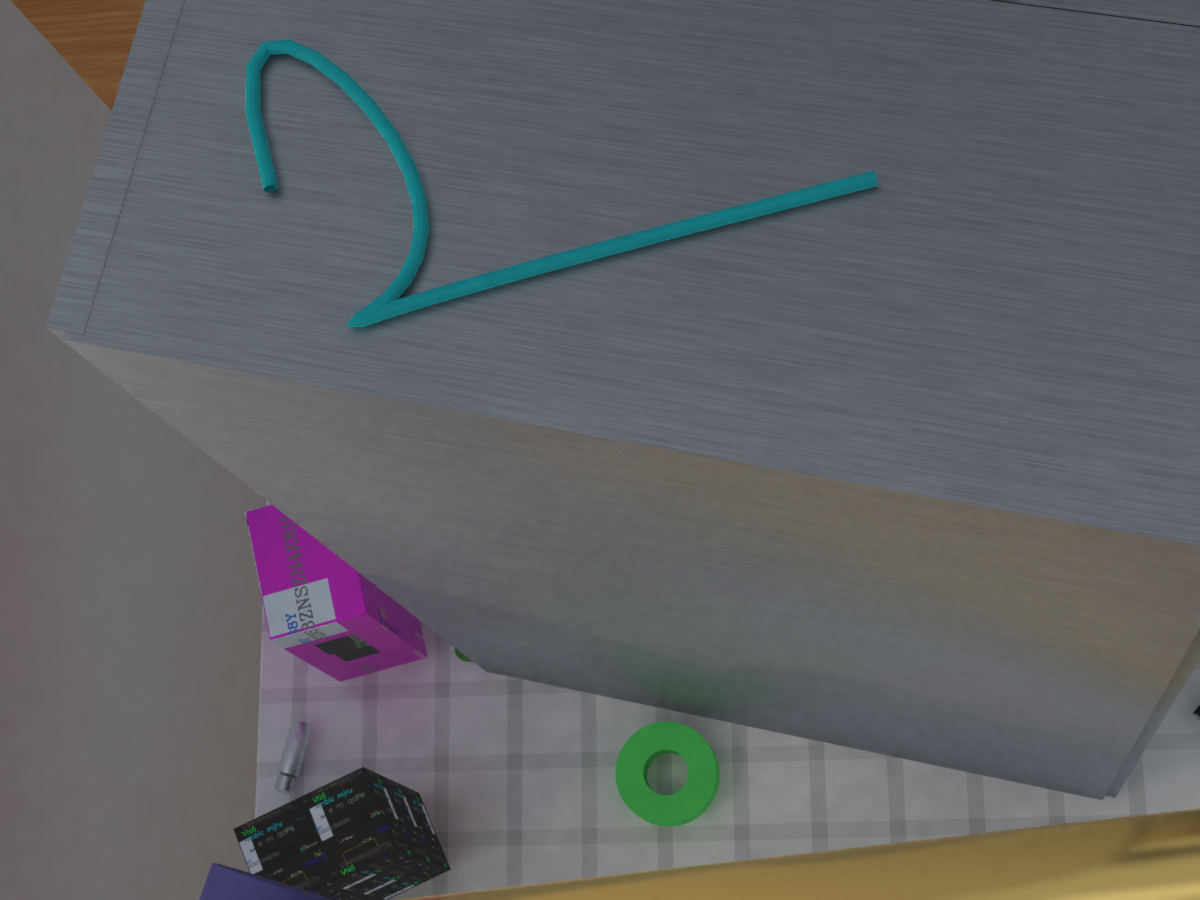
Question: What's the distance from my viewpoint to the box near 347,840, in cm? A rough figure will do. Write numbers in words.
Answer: One hundred thirty-six centimetres

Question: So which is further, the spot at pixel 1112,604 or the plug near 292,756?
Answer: The plug near 292,756

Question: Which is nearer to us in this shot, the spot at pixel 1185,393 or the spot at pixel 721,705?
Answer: The spot at pixel 1185,393

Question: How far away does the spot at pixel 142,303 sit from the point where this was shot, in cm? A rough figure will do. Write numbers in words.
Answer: Eighty-one centimetres

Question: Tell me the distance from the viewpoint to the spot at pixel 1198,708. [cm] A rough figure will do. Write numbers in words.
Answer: One hundred forty-three centimetres

